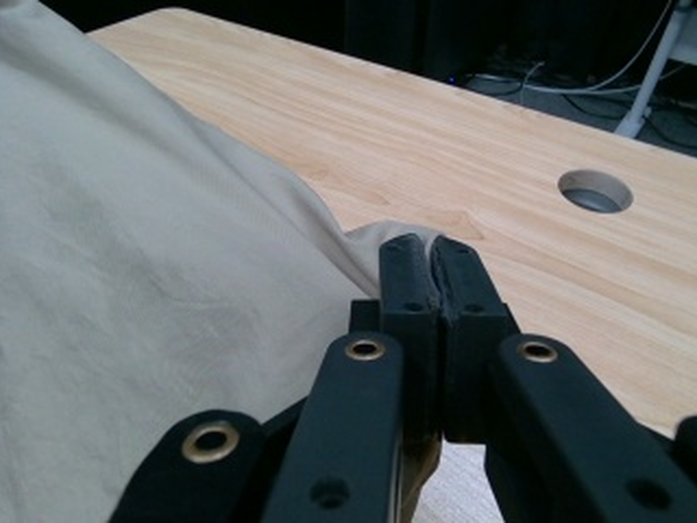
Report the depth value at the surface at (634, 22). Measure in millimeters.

About 1614 mm.

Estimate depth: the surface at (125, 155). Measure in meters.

About 0.189 m.

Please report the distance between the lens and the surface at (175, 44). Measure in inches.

About 20.1 in.

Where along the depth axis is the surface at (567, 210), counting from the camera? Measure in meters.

About 0.299 m.

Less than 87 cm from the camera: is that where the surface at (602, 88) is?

No.

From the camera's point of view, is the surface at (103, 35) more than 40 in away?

No.

